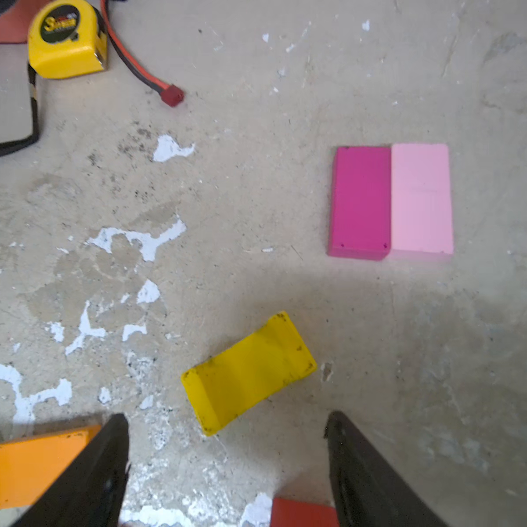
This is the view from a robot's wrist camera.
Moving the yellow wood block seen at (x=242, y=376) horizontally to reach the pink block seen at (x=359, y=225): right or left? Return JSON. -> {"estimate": "right"}
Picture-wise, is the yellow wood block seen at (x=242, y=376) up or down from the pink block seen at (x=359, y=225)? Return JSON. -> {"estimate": "down"}
